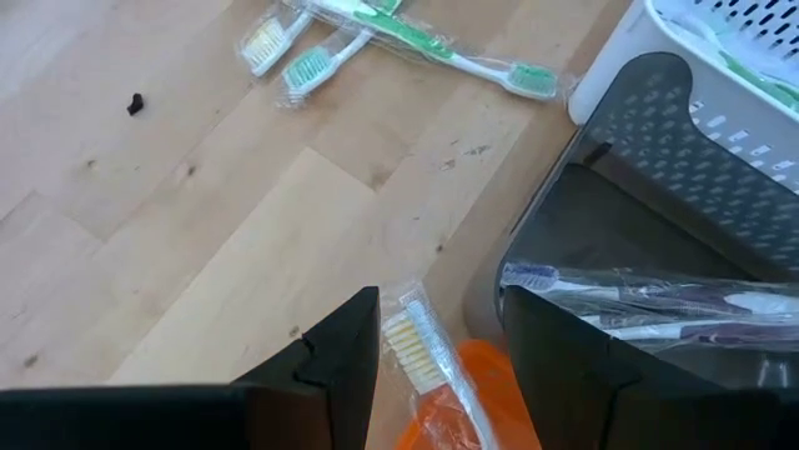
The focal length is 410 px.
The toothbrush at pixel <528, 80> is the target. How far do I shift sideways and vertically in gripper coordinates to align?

right by 6.5cm, up by 5.6cm

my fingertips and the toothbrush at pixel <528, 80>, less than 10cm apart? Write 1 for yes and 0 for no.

0

